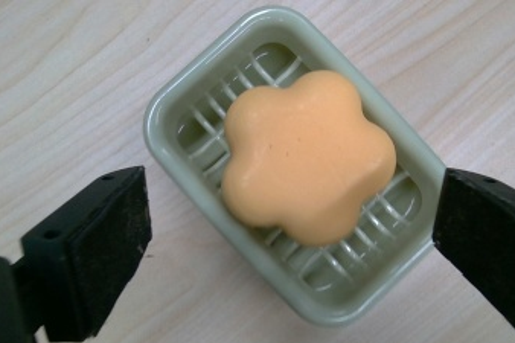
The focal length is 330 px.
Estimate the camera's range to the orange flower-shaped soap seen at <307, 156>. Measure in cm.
Roughly 12.0 cm.
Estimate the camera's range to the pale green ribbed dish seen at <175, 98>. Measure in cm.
Roughly 13.3 cm.
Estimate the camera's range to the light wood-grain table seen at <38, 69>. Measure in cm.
Roughly 16.6 cm.
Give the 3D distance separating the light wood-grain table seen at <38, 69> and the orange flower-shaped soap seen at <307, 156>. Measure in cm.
Roughly 14.6 cm.
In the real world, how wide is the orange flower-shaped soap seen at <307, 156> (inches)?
Roughly 2.4 in.
